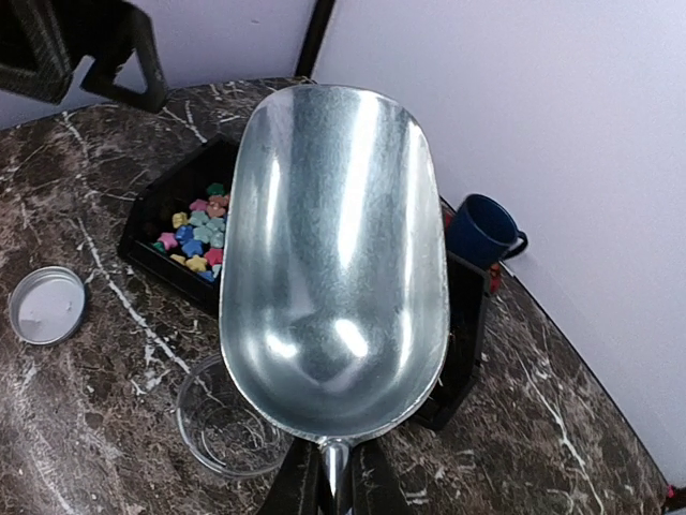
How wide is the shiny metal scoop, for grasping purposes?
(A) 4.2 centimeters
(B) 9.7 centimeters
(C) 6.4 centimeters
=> C
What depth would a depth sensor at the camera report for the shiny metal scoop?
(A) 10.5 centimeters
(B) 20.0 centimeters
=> A
